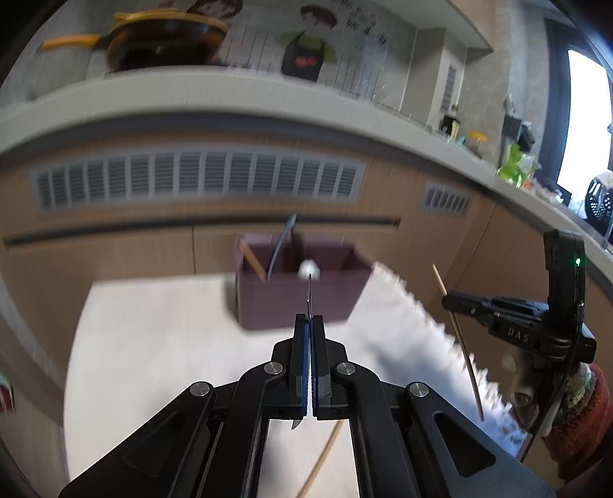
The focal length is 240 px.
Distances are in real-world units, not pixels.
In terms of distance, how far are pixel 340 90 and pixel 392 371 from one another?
1.008m

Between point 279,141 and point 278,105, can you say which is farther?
point 279,141

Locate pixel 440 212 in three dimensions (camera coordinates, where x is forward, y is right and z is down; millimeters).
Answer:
(582, 374, -131)

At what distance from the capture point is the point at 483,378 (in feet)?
0.977

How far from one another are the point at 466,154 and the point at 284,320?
0.589 m

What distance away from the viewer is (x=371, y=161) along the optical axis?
0.403 meters

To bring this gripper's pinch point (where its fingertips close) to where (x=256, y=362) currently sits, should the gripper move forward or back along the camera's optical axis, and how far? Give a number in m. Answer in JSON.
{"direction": "forward", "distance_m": 0.150}

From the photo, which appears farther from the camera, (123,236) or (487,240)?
(487,240)

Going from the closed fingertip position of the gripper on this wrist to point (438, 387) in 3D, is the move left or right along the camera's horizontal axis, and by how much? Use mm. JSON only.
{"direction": "right", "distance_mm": 201}

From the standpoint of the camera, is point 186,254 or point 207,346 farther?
point 186,254

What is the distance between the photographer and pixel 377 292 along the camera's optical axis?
45.7cm

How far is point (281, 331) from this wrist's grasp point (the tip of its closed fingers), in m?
0.217

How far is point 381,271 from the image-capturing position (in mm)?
526

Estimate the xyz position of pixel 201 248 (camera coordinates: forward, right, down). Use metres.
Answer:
(0.367, -0.177, -0.018)

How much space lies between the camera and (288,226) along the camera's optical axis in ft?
1.043

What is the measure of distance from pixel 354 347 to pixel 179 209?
33.6 centimetres

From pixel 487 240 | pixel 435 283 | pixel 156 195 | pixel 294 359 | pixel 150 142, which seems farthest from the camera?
pixel 435 283

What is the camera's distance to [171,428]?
0.143ft

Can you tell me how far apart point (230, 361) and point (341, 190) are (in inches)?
13.15

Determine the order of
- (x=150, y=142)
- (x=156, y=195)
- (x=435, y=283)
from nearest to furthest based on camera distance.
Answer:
1. (x=150, y=142)
2. (x=156, y=195)
3. (x=435, y=283)

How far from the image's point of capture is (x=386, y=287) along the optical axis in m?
0.476

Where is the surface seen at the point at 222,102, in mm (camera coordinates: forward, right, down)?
(234, -106, -196)

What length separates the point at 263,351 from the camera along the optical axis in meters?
0.298

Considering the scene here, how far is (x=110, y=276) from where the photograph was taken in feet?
1.007

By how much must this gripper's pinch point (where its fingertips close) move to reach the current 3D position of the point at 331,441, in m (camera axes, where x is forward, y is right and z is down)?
(0.076, 0.028, 0.170)

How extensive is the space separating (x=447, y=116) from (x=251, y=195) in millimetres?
1022

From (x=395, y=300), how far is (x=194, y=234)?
15.32 inches
